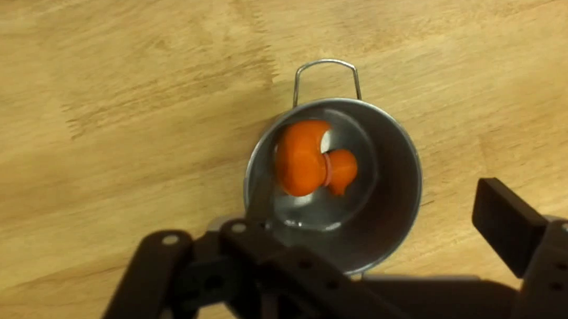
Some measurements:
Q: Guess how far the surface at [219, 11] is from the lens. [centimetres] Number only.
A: 24.3
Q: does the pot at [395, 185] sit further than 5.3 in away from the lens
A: Yep.
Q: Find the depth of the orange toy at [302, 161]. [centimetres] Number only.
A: 21.8
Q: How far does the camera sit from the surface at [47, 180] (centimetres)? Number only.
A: 24.9
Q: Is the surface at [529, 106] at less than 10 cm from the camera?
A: Nope.
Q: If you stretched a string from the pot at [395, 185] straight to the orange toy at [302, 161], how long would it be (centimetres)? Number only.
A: 6.1
